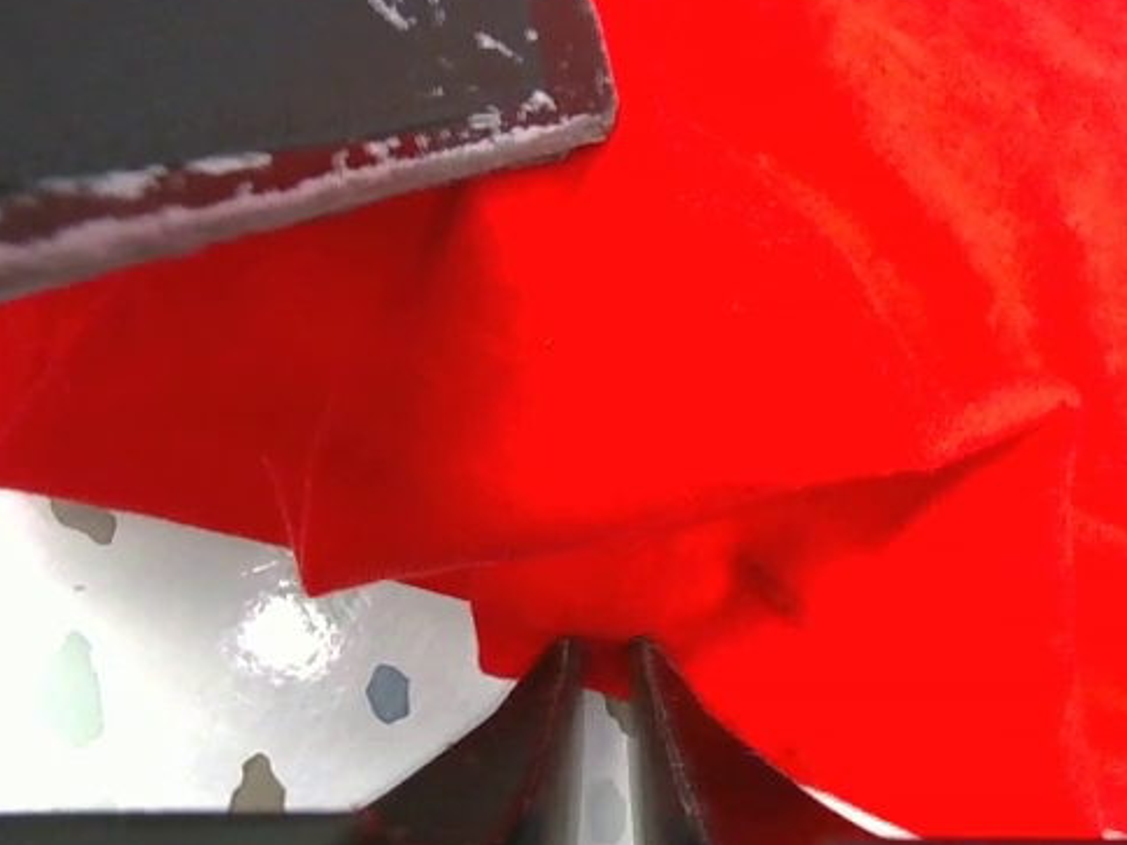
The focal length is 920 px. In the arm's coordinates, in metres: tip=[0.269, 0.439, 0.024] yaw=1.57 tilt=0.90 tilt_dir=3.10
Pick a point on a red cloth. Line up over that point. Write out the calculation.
Red cloth: pixel (760, 431)
Where the gripper would land: (601, 665)
Gap right in the image ≈ 0.014 m
Gap up in the image ≈ 0.028 m
Image right, in the arm's axes = (cos(yaw), sin(yaw)) = (cos(1.57), sin(1.57)) = (0.001, 1.000)
Image up, in the arm's axes = (-sin(yaw), cos(yaw)) = (-1.000, 0.001)
Move = gap right * image right + gap up * image up = 0.014 * (0.001, 1.000) + 0.028 * (-1.000, 0.001) = (-0.028, 0.014) m
Target = tip + move = (0.269, 0.439) + (-0.028, 0.014) = (0.241, 0.453) m
Distance to move = sqrt((-0.028)^2 + 0.014^2) = 0.031 m
Lined up already (within 0.02 m)? 0.031 >= 0.02, so no
